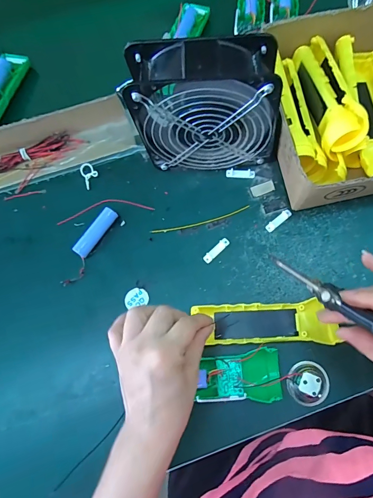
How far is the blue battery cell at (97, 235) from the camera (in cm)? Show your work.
Endpoints: (113, 210), (77, 254)
Real size: about 7.0 cm
Apparent size = sqrt((113 - 77)^2 + (254 - 210)^2) = 57 px
Focal length: about 330 px
Depth = focal length * real size / apparent size = 330 * 7.0 / 57 = 40.5 cm
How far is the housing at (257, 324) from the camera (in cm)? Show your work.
Endpoints: (190, 308), (322, 308)
Real size: about 14.7 cm
Apparent size = 322 - 190 = 132 px
Depth = focal length * real size / apparent size = 330 * 14.7 / 132 = 36.8 cm
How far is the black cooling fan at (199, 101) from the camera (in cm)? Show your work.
Endpoints: (117, 94), (281, 94)
Real size: about 18.4 cm
Apparent size = 281 - 117 = 164 px
Depth = focal length * real size / apparent size = 330 * 18.4 / 164 = 37.0 cm
